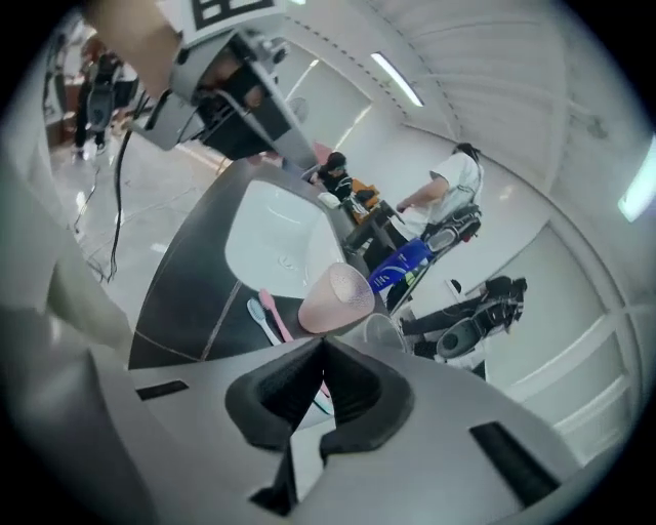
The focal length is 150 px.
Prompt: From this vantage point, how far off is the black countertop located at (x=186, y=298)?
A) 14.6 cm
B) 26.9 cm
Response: A

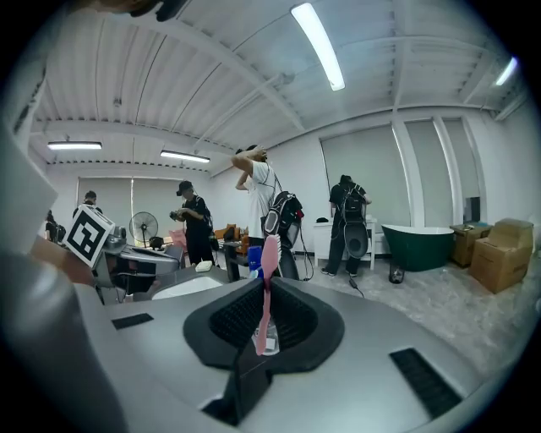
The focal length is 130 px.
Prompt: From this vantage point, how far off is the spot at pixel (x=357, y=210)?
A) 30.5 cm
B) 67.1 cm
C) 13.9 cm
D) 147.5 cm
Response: D

